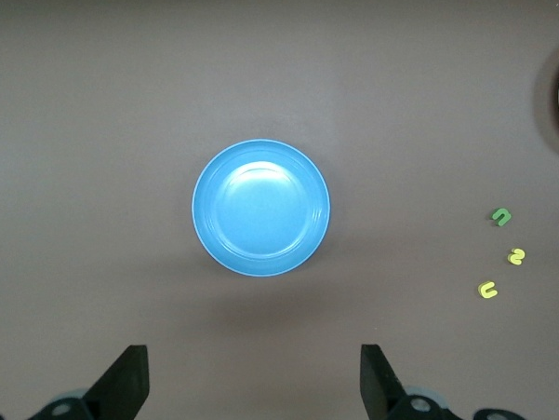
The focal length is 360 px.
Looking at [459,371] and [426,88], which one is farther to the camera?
[459,371]

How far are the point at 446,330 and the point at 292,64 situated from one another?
0.472 meters

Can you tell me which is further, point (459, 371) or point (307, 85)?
point (459, 371)

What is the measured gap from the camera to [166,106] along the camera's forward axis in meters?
0.523

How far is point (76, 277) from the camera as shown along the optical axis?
0.537m

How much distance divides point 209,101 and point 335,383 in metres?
0.473

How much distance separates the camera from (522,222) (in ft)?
1.826

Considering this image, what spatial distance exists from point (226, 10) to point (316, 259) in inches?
15.13

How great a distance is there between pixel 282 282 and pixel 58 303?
34.2cm

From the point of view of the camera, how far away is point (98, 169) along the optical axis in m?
0.526

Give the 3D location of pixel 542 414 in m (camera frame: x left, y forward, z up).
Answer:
(-0.431, 0.583, -0.336)

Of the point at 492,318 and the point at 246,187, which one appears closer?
the point at 246,187

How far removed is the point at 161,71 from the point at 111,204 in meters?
0.207

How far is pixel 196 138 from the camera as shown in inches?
20.79

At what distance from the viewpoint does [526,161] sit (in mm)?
549

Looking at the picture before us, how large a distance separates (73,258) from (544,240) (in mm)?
725

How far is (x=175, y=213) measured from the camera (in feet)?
1.757

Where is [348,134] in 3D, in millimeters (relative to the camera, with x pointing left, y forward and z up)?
(-102, 536, 111)

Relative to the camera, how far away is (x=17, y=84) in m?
0.513

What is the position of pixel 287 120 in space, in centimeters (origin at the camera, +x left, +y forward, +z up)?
(-1.2, 53.1, 13.1)

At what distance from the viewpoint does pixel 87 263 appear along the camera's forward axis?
0.536 m
